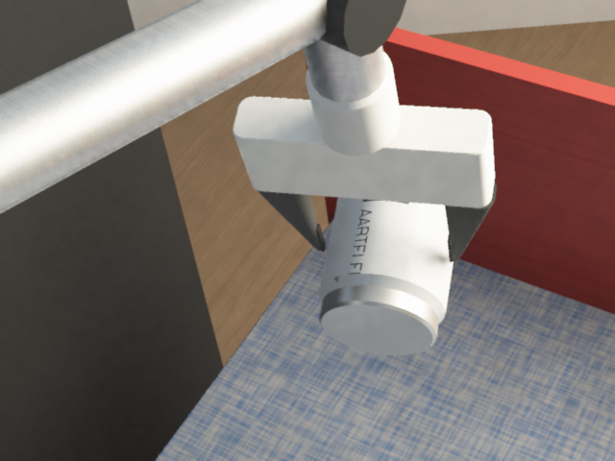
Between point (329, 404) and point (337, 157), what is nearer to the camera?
point (337, 157)

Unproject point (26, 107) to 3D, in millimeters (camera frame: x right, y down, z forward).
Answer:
(-110, -48, 498)

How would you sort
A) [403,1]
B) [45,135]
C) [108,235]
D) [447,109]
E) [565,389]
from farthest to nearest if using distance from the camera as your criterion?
[108,235], [565,389], [447,109], [403,1], [45,135]

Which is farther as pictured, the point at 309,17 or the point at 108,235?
the point at 108,235

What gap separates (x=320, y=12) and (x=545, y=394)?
68.4cm

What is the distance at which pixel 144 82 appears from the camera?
52.9 centimetres

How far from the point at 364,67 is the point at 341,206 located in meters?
0.221

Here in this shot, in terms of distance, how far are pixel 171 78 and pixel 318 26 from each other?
9.4 cm

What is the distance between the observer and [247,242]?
2524 millimetres

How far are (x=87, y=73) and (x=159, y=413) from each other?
121.7 centimetres

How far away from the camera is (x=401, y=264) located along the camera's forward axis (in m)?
0.819

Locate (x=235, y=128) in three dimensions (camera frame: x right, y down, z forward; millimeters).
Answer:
(-42, -59, 740)

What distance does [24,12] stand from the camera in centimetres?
120.0

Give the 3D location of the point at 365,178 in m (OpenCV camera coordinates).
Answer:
(0.034, -0.031, 0.748)

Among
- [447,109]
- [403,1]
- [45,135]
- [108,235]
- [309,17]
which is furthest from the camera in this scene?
[108,235]

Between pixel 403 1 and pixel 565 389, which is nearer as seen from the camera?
pixel 403 1

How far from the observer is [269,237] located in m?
2.527

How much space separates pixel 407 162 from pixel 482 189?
1.91 inches

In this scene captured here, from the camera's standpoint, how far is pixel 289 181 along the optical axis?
2.519 feet

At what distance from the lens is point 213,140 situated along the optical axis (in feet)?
8.970

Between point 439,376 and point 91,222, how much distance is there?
1.439 feet

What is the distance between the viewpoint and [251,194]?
2.613 m

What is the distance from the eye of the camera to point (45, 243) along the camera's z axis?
1.346 meters
